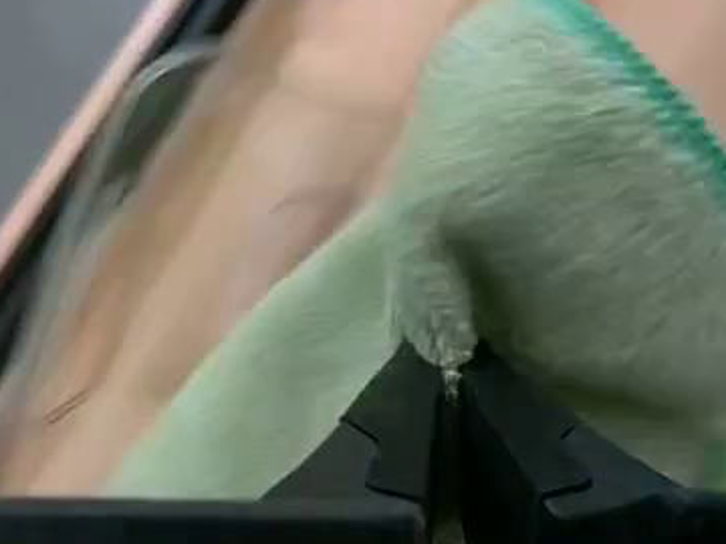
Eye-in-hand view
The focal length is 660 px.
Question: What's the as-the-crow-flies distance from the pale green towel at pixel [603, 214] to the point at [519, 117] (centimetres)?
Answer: I'd say 2.2 centimetres.

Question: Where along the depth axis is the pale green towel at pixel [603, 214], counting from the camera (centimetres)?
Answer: Roughly 10.9 centimetres.

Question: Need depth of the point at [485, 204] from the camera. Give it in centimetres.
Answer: 10.7 centimetres.

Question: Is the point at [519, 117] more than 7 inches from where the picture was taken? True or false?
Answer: False.

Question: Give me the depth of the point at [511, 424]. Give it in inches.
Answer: Close to 2.9 inches.

